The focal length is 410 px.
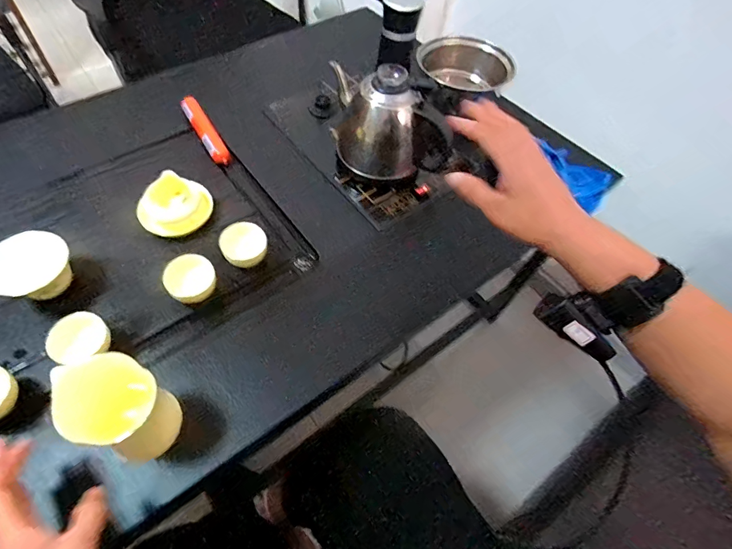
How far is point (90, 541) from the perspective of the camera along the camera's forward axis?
0.31 meters

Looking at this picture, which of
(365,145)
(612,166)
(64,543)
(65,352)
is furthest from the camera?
(612,166)

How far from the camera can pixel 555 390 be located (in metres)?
1.02

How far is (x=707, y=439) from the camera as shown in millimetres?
373

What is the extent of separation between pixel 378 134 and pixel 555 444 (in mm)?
848

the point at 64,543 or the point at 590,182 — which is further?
the point at 590,182

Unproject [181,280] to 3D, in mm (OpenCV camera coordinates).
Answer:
(-227, 6, 477)

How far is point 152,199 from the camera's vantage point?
52.8 cm

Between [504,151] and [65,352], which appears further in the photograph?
[65,352]

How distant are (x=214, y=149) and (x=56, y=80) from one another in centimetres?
145.4

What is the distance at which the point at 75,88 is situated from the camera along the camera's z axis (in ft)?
5.38

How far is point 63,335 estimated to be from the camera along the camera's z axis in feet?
1.37

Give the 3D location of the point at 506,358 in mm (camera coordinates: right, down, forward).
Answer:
(340, 201, 1052)

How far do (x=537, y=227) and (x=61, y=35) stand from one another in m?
2.11

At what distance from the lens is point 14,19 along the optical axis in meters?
1.28

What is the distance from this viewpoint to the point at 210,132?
643mm

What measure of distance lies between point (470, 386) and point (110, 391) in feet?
2.94

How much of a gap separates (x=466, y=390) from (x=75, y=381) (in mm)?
918

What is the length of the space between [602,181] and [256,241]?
531 millimetres

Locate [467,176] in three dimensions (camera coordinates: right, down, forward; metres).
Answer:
(0.090, -0.091, 0.377)

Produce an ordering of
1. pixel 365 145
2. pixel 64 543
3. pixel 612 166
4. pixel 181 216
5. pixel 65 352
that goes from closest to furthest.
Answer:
pixel 64 543 → pixel 65 352 → pixel 181 216 → pixel 365 145 → pixel 612 166

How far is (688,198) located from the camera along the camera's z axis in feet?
2.26

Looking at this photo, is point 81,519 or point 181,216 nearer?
point 81,519
